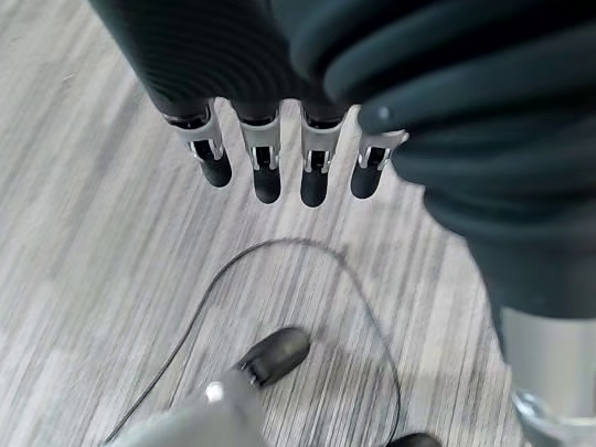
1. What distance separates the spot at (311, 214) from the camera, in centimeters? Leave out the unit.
53.8
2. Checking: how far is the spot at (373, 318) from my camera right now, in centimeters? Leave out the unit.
49.5
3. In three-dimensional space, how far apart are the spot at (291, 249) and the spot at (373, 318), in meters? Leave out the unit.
0.158
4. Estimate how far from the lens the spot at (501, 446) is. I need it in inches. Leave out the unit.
17.6
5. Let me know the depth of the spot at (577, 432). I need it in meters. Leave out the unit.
0.067
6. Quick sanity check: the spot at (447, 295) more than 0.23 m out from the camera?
yes
